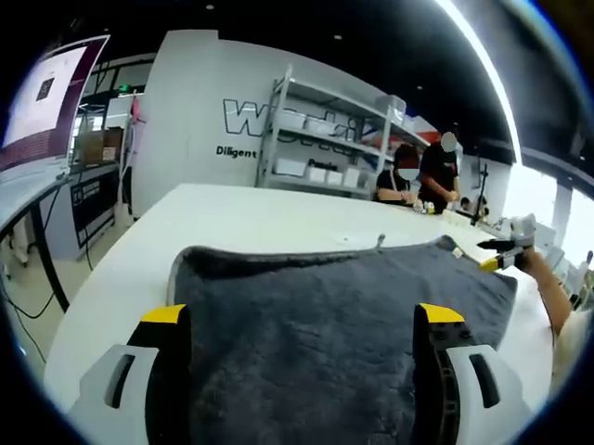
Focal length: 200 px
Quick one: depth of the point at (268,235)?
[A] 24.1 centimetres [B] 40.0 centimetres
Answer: B
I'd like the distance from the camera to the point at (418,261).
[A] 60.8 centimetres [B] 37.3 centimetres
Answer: B
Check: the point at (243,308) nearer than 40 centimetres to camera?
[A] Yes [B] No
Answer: A
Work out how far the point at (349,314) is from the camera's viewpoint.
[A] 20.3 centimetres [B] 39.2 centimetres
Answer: A
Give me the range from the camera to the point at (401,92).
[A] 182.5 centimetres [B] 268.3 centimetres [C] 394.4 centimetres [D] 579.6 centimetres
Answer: B
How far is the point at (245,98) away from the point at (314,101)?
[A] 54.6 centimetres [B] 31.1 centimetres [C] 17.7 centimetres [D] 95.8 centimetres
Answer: D
